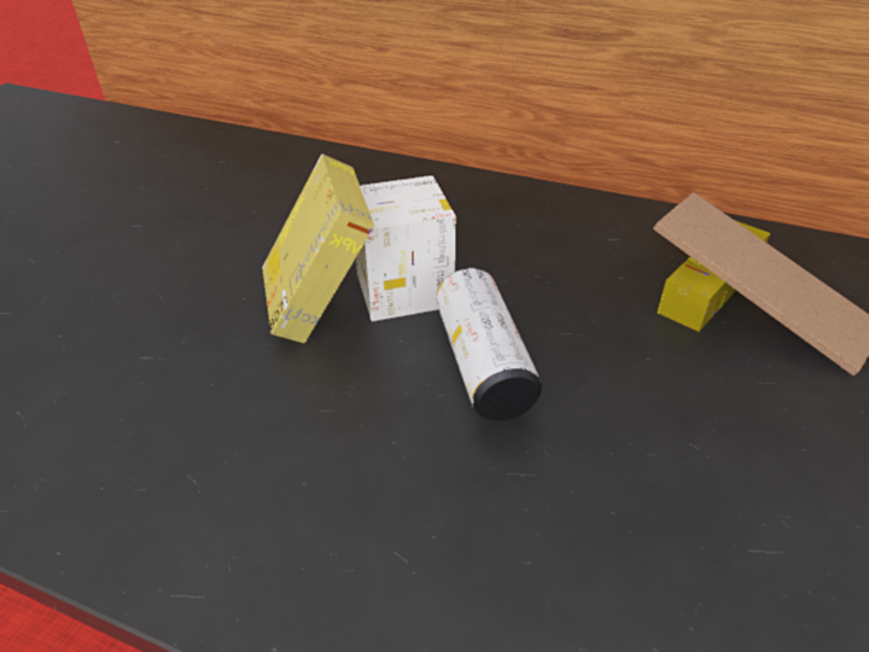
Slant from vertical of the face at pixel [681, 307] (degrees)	0 deg
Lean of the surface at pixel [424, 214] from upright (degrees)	89 deg
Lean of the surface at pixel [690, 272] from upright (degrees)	90 deg
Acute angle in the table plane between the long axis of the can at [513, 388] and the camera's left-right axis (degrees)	78 deg
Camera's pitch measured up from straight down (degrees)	49 deg
